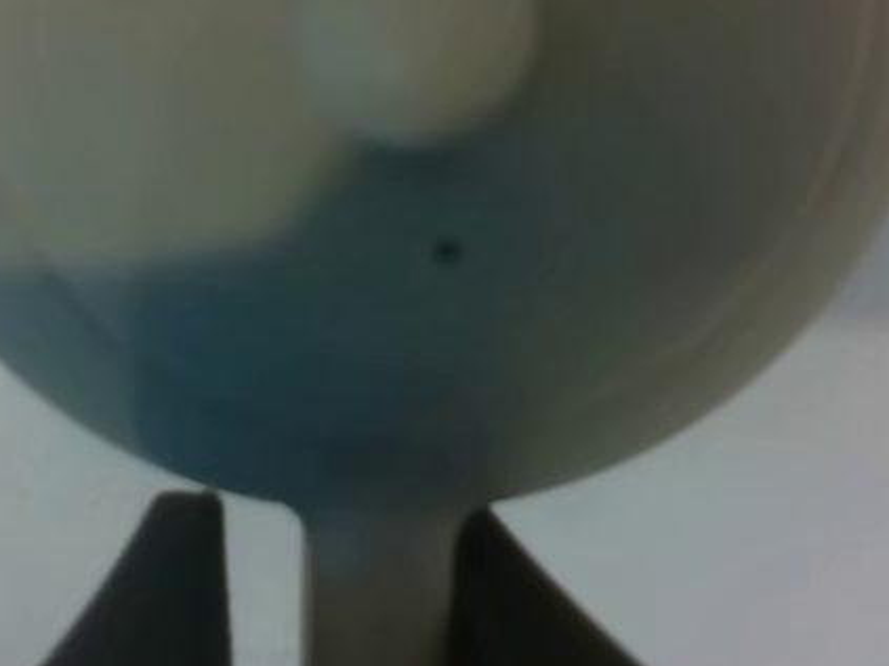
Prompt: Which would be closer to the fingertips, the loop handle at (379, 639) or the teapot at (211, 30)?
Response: loop handle

